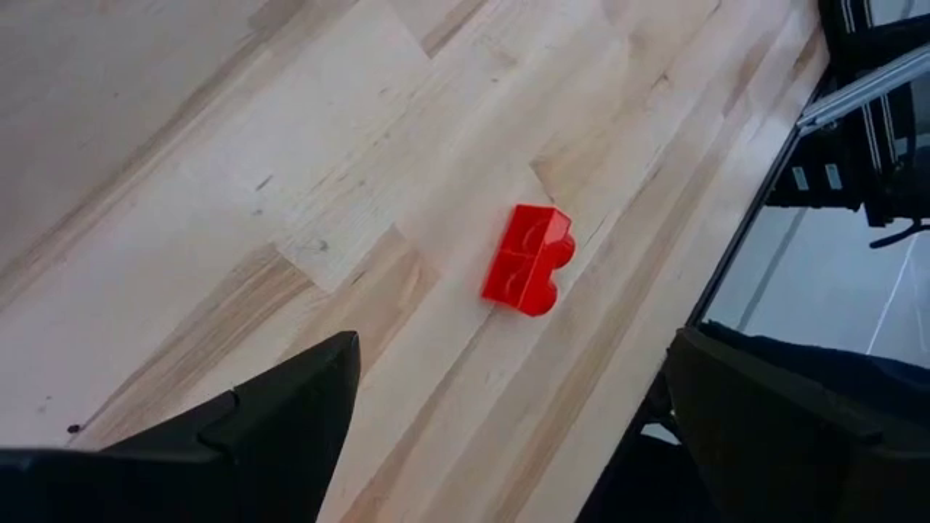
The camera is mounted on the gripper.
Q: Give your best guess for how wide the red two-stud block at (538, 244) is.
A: 0.038 m wide.
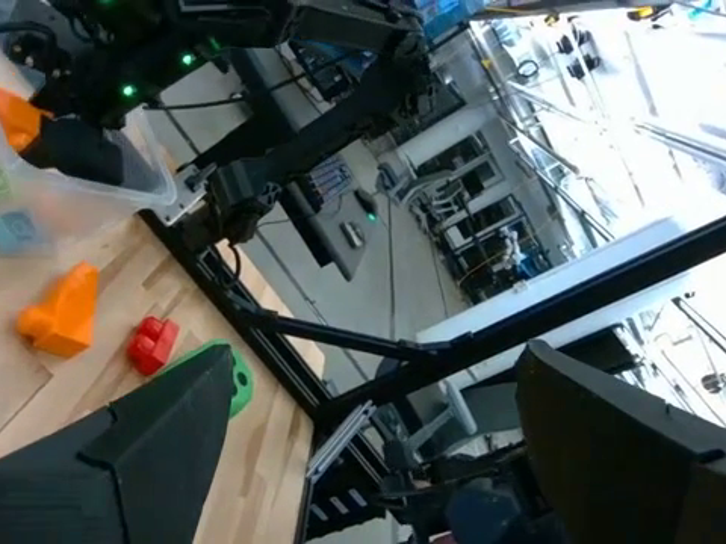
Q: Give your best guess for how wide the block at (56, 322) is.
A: 0.074 m wide.
